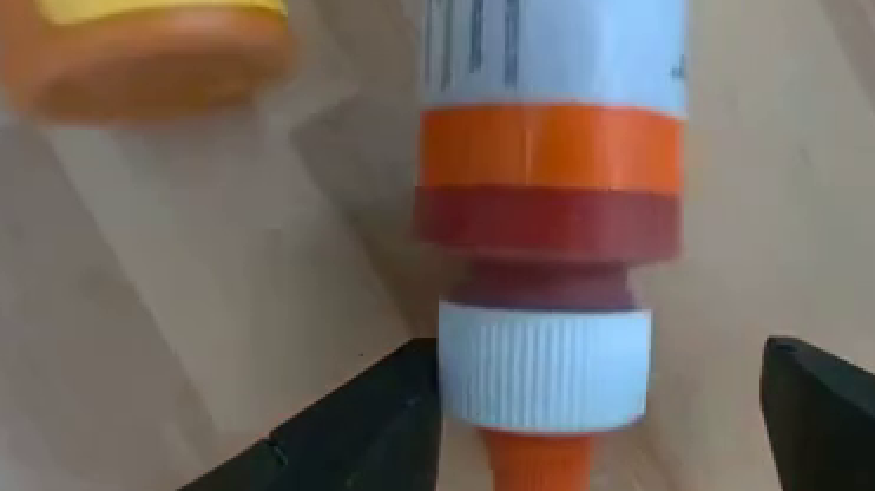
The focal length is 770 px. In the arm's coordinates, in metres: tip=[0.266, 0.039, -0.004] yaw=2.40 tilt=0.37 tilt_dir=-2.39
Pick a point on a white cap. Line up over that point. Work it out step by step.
White cap: at (541, 364)
Spot straight below the gripper: (624, 381)
Gap right in the picture ≈ -0.012 m
Gap up in the picture ≈ 0.005 m
Picture right, in the arm's axes = (cos(yaw), sin(yaw)) = (cos(2.40), sin(2.40)) = (-0.737, 0.675)
Picture up, in the arm's axes = (-sin(yaw), cos(yaw)) = (-0.675, -0.737)
Move = gap right × picture right + gap up × picture up = -0.012 × (-0.737, 0.675) + 0.005 × (-0.675, -0.737) = (0.005, -0.012) m
New position = tip + move = (0.266, 0.039) + (0.005, -0.012) = (0.271, 0.027) m
Length of the move = √(0.005² + (-0.012)²) = 0.013 m
Lined up to begin with (within 0.02 m)? 0.013 < 0.02, so yes
